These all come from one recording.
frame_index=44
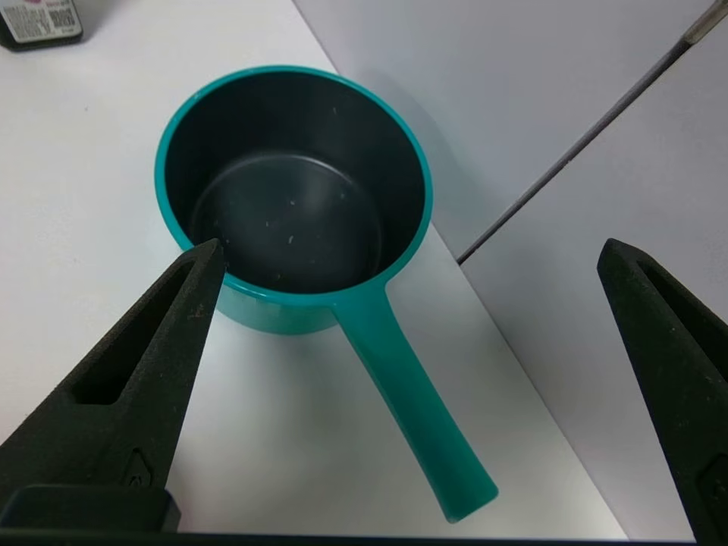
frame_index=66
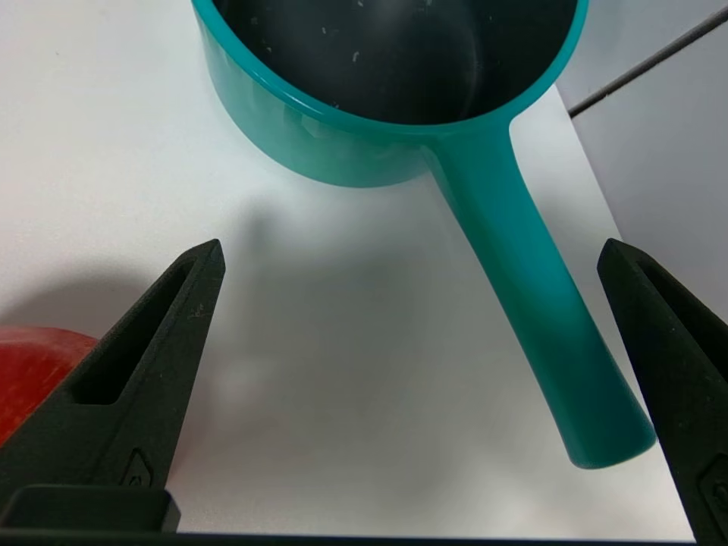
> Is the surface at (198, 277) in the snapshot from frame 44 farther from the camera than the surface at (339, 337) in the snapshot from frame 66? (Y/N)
N
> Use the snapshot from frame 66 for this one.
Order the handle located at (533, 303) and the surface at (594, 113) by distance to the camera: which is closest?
the handle located at (533, 303)
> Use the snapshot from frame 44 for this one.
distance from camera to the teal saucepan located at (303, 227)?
0.267 metres
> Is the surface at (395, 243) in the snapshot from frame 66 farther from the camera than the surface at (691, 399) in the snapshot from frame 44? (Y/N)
Y
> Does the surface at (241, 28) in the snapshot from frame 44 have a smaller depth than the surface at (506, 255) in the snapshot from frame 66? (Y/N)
N
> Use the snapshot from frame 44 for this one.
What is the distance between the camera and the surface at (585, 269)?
0.206 metres
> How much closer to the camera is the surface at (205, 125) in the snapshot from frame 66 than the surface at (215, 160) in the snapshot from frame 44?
0.069 metres
